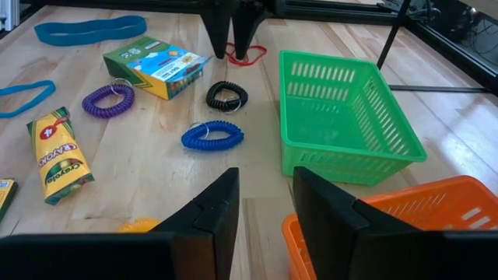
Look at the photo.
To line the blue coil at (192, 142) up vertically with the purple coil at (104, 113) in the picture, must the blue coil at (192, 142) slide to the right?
no
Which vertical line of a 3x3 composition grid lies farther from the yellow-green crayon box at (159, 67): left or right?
right
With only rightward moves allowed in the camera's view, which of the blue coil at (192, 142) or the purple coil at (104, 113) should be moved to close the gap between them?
the purple coil
